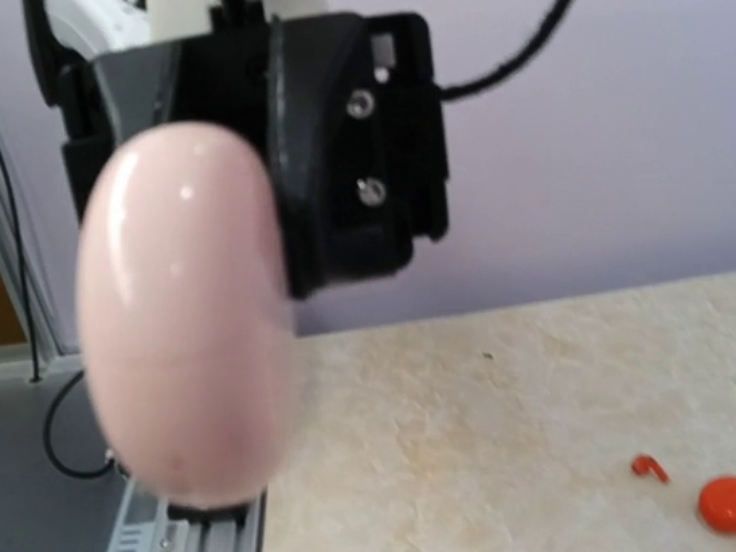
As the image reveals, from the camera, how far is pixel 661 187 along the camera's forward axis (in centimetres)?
78.7

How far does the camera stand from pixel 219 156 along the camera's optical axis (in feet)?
0.26

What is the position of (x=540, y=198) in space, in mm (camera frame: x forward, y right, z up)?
(784, 201, 91)

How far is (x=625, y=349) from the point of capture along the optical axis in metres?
0.69

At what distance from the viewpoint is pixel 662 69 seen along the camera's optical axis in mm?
719

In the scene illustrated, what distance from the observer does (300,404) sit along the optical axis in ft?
2.23

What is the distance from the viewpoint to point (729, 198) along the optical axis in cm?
79.9

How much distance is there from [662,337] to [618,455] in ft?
0.62

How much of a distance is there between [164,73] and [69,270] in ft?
2.37

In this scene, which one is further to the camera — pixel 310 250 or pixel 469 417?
pixel 469 417

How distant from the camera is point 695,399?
1.972ft

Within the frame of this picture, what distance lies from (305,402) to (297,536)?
0.18m

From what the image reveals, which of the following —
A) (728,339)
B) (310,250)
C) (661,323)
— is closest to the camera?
(310,250)

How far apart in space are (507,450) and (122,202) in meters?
0.56

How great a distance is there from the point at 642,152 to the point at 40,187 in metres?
0.70

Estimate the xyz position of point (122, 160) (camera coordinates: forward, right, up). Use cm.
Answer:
(7.4, -2.8, 1.3)

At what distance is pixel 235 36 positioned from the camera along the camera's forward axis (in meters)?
0.15

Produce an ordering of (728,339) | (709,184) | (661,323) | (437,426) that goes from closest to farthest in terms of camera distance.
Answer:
(437,426), (728,339), (661,323), (709,184)

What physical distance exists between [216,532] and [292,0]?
47.3 centimetres

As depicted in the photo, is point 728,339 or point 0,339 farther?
point 0,339

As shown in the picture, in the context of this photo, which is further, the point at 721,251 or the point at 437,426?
the point at 721,251

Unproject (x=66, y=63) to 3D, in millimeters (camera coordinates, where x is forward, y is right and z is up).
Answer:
(463, -220, 155)

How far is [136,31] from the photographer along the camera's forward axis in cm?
34.1
